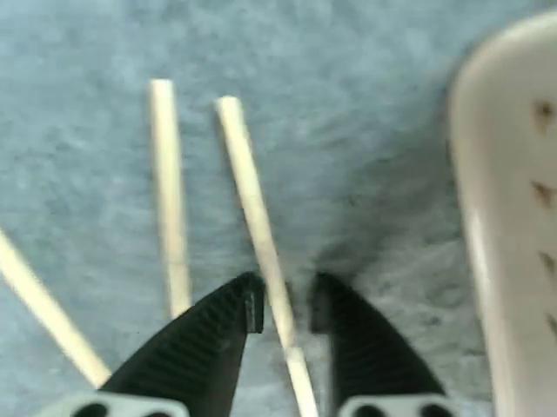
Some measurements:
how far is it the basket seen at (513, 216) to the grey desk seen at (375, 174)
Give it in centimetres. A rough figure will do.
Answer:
4 centimetres
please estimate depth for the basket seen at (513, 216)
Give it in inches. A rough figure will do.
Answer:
4 inches
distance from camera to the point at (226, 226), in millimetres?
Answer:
107 millimetres
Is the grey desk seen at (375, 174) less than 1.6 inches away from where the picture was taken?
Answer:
no
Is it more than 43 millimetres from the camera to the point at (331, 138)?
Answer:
yes
